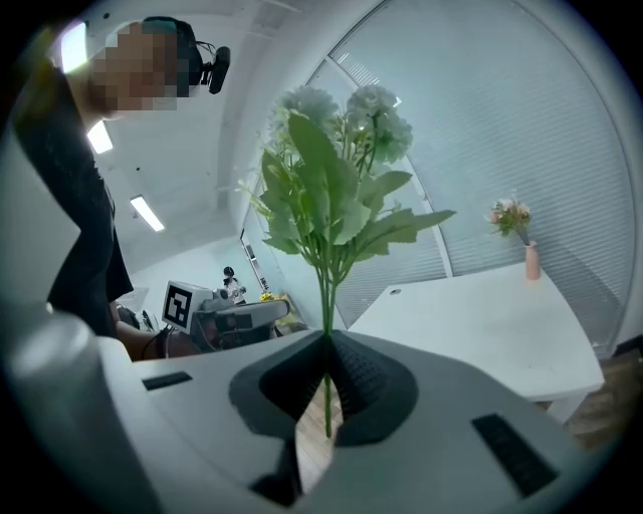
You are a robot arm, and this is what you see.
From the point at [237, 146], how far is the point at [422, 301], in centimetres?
311.7

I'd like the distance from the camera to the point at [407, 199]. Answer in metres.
0.708

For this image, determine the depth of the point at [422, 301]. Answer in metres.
0.594

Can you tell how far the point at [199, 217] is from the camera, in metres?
3.265

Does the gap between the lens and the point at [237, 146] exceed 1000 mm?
yep

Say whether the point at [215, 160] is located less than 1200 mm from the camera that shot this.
nope

